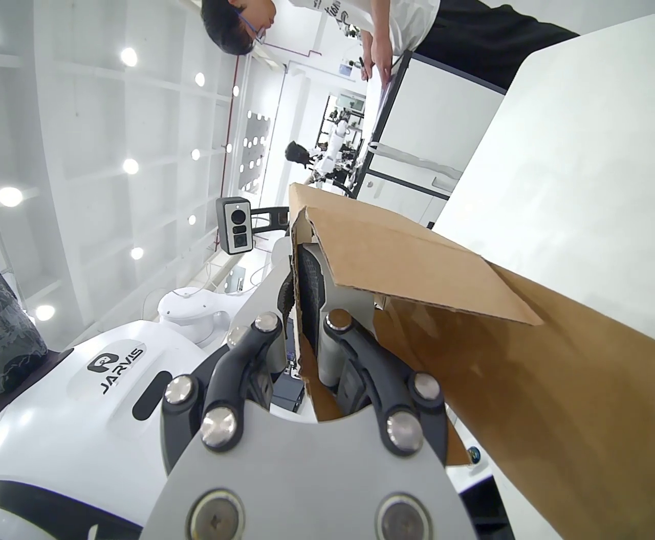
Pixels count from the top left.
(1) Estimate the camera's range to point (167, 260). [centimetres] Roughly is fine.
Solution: I'd estimate 559 centimetres.
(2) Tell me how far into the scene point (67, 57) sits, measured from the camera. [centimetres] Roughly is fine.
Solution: About 289 centimetres from the camera.
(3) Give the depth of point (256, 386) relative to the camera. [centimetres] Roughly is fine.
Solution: Maybe 8 centimetres.
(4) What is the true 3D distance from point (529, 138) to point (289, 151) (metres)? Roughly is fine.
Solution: That's roughly 2.09 metres.
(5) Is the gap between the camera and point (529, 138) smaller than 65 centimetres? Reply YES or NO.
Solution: YES
